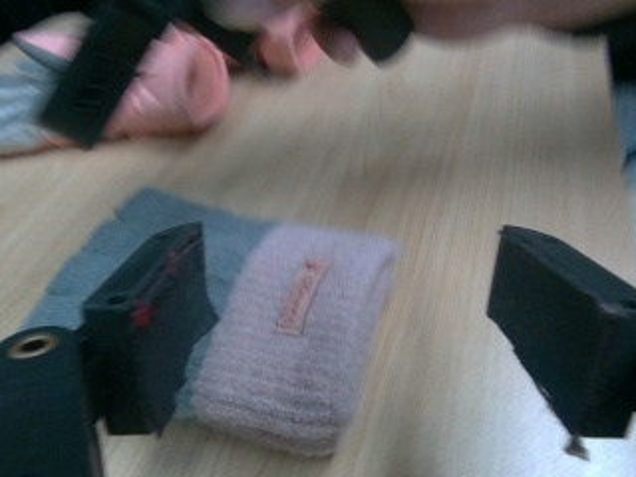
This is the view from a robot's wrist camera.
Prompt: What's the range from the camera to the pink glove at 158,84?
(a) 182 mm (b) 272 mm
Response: b

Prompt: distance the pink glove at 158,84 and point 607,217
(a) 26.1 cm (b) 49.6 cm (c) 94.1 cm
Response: a

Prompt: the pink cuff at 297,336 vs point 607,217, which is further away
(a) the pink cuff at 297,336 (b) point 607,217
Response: b

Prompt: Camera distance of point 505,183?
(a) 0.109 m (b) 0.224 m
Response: b

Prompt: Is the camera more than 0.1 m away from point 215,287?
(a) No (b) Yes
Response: b

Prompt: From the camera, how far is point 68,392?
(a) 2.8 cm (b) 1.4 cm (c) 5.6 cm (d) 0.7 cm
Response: c

